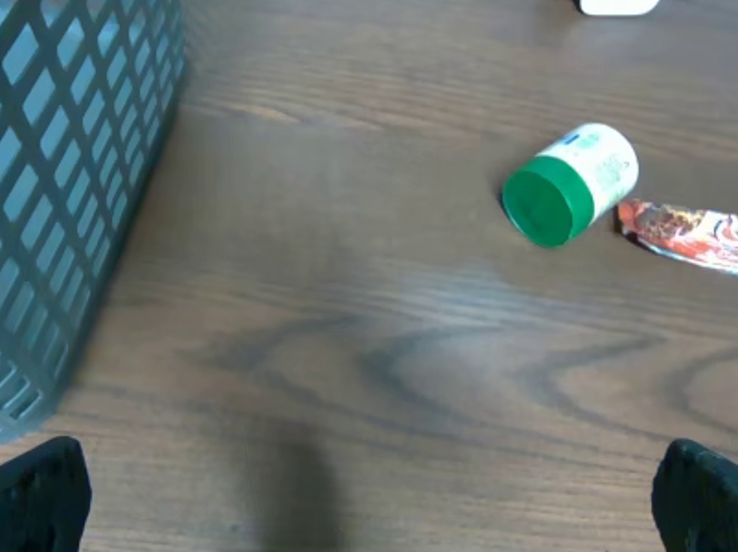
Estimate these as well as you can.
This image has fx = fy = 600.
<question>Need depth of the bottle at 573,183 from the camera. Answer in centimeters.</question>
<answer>The camera is 42 centimeters from the bottle at 573,183.</answer>
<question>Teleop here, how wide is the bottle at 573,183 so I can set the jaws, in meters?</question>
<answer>That'd be about 0.06 meters.</answer>
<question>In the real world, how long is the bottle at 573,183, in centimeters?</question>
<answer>About 10 centimeters.</answer>
